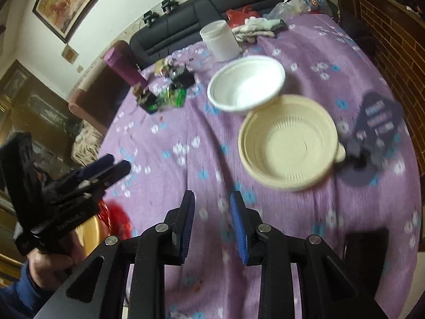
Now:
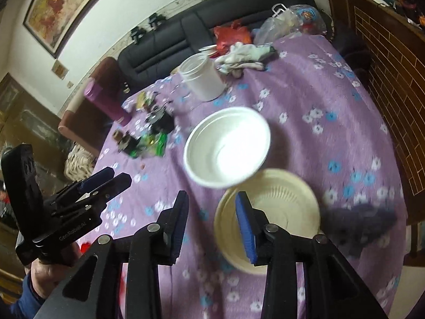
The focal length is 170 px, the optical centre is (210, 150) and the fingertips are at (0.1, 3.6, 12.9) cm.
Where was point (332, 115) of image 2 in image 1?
[335, 67]
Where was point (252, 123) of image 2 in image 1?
[268, 66]
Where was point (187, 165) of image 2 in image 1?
[211, 98]
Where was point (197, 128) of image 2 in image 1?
[220, 72]
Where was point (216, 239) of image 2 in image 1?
[239, 163]
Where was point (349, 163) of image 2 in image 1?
[354, 102]
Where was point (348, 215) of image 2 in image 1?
[361, 144]
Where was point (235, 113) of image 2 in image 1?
[253, 61]
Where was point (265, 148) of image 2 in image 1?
[281, 78]
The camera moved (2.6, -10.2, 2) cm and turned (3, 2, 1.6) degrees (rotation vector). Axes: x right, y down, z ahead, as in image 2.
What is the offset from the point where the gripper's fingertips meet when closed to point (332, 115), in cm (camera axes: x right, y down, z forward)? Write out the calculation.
In image 1: (335, 67)
Lens distortion: too large to triangulate
Depth ≈ 24.3 cm
Right of the camera ≈ 21.9 cm
Down from the camera ≈ -6.4 cm
Offset = (right, down, depth) − fingertips = (21.9, -6.4, 24.3) − (0.1, 3.6, 12.9) = (21.8, -10.0, 11.4) cm
Is that point where the fingertips would close? no
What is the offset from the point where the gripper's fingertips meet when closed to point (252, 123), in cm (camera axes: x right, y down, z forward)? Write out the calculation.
In image 1: (268, 66)
Lens distortion: too large to triangulate
Depth ≈ 27.7 cm
Right of the camera ≈ 7.0 cm
Down from the camera ≈ -4.5 cm
Offset = (right, down, depth) − fingertips = (7.0, -4.5, 27.7) − (0.1, 3.6, 12.9) = (6.9, -8.1, 14.8) cm
Is that point where the fingertips would close? no
